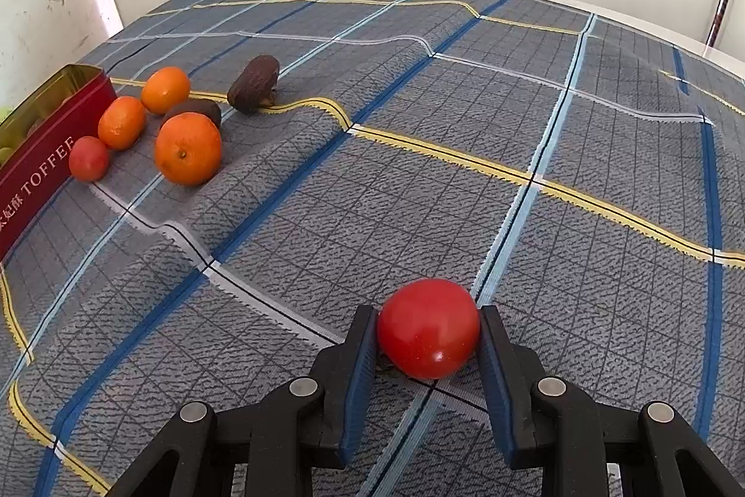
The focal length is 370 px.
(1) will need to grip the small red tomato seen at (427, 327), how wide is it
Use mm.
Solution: 30 millimetres
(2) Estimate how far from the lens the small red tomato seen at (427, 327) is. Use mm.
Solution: It's about 101 millimetres away.
